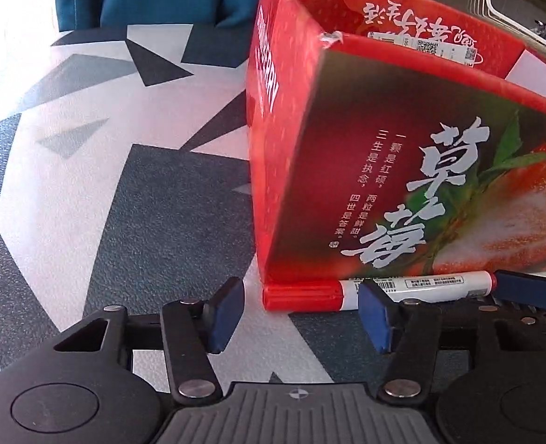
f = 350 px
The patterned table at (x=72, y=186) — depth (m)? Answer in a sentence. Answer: The distance between the lens and the patterned table at (x=72, y=186) is 0.198 m.
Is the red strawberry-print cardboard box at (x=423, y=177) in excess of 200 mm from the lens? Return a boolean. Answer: false
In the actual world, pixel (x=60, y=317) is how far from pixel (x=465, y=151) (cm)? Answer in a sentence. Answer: The distance from pixel (x=60, y=317) to pixel (x=465, y=151) is 19.2 cm.
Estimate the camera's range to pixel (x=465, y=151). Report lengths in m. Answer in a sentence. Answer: In camera coordinates, pixel (x=465, y=151) has a depth of 0.115 m.
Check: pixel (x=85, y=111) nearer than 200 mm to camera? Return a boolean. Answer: false
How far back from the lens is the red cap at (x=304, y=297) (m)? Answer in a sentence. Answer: From the viewpoint of this photo, the red cap at (x=304, y=297) is 0.163 m away.
